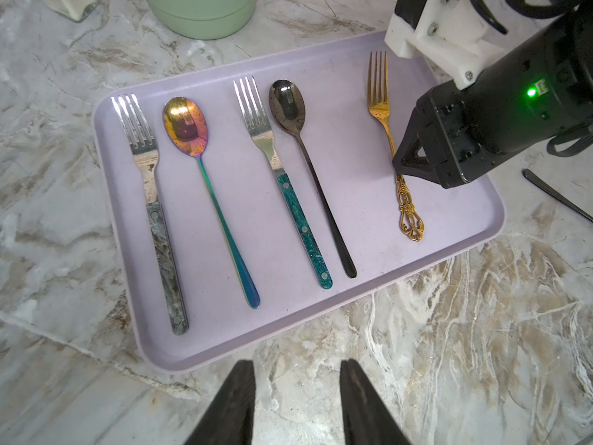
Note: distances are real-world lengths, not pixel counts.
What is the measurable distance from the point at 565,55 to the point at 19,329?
1.338ft

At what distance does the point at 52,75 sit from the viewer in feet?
0.893

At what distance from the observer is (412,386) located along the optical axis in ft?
0.733

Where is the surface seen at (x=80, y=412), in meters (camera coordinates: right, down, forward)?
(-0.172, 0.142, 0.198)

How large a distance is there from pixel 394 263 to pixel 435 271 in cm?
4.5

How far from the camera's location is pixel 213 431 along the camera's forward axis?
0.204 ft

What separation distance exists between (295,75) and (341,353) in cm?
28.8

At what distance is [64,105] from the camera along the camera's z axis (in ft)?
0.867

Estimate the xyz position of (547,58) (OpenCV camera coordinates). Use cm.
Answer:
(12.8, -7.9, 12.6)

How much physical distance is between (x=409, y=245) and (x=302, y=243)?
0.112 metres

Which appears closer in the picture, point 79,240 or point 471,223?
point 79,240

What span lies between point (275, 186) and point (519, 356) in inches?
11.44

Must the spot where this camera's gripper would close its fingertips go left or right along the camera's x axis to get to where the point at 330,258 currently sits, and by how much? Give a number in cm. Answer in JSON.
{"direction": "right", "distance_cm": 3.1}

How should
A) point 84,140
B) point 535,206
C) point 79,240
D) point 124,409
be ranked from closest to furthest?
point 124,409 < point 79,240 < point 84,140 < point 535,206

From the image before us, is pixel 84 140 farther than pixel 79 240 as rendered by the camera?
Yes

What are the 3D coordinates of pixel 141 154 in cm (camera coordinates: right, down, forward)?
(-15.4, -6.3, 25.2)

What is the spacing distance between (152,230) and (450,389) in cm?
30.7

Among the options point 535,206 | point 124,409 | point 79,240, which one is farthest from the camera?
point 535,206

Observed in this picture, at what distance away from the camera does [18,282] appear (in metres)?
0.218

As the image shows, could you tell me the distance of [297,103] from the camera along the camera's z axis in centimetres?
27.0

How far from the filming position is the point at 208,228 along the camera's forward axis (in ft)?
0.793

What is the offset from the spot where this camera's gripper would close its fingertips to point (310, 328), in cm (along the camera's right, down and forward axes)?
(1.1, 4.0, 13.5)

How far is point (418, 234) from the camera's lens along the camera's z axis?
0.259 metres

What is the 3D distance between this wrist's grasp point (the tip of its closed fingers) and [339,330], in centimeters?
14.8

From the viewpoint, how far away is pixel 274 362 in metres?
0.219

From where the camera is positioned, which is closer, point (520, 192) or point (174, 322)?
point (174, 322)

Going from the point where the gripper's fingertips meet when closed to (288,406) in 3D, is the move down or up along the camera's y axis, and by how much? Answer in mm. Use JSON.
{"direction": "down", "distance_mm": 96}
